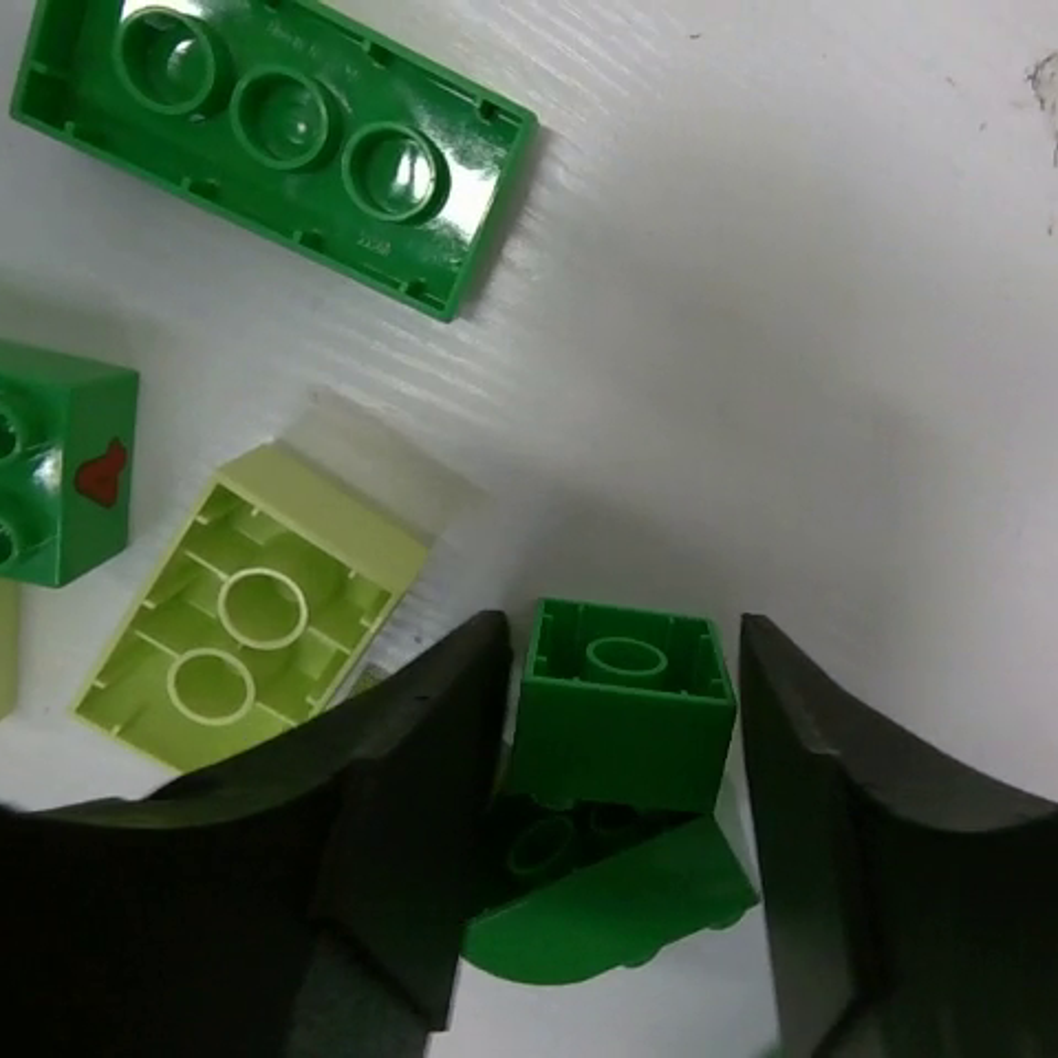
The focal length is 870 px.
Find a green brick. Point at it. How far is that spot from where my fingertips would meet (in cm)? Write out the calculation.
Where the fingertips would meet: pixel (620, 634), depth: about 14.9 cm
Green brick: pixel (29, 424), depth: about 11.8 cm
Forward = object depth - fingertip depth = 11.8 - 14.9 = -3.1 cm
Right of the fingertips: about -8.1 cm
Down from the fingertips: about -3.3 cm
Total distance = sqrt(forward^2 + right^2 + down^2) = sqrt((-3.1)^2 + (-8.1)^2 + (-3.3)^2) = 9.3 cm
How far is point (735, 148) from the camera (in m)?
0.132
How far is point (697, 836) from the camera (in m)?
0.132
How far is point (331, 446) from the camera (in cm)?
14.2
